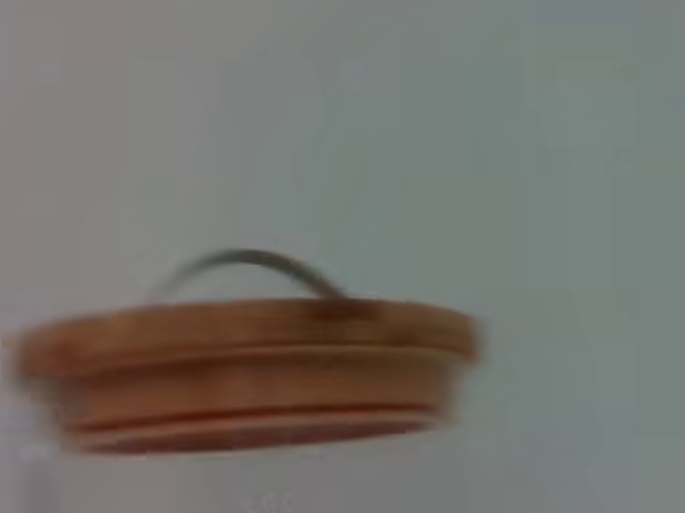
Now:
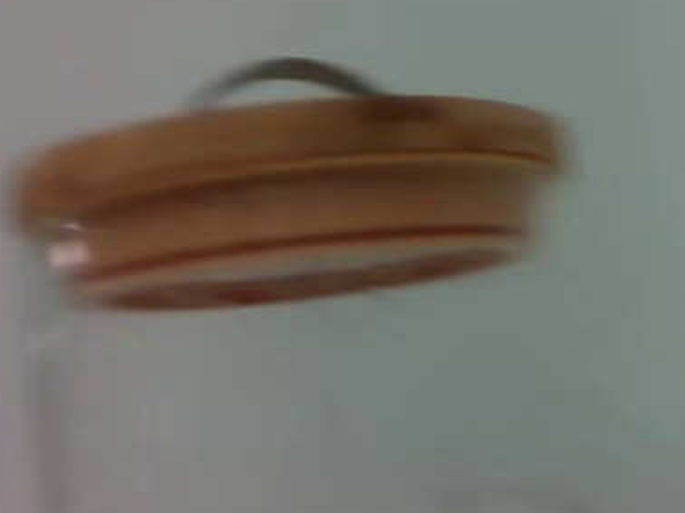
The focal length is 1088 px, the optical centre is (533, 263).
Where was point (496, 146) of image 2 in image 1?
[423, 341]
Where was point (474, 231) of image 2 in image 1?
[399, 409]
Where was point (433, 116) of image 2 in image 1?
[374, 315]
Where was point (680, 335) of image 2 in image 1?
[568, 504]
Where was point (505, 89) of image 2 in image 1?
[431, 280]
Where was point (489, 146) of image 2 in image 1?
[417, 341]
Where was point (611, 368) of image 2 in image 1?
out of view
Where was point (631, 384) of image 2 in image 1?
out of view
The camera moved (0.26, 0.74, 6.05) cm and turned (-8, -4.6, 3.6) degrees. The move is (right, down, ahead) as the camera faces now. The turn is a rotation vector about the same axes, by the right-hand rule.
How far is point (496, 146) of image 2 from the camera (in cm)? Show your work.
Match in image 1: (423, 341)
Lens distortion: small
Without the rotation = (423, 341) rotated by (8, 4.6, -3.6) degrees = (511, 193)
Shift in y = 193 - 146 = 47 px
Pixels from centre = 193 - 263 = -70 px
Depth = (focal length × move down - pixels from centre × move ahead) / shift = (1088 × 0.74 - (-70) × 6.05) / 47 = (805.12 - (-423.5)) / 47 = 1228.62 / 47 = 26.1 cm
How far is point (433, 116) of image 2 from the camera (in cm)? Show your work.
Match in image 1: (374, 315)
Lens distortion: small
Without the rotation = (374, 315) rotated by (8, 4.6, -3.6) degrees = (461, 170)
Shift in y = 170 - 116 = 54 px
Pixels from centre = 170 - 263 = -93 px
Depth = (focal length × move down - pixels from centre × move ahead) / shift = (1088 × 0.74 - (-93) × 6.05) / 54 = (805.12 - (-562.65)) / 54 = 1367.77 / 54 = 25.3 cm
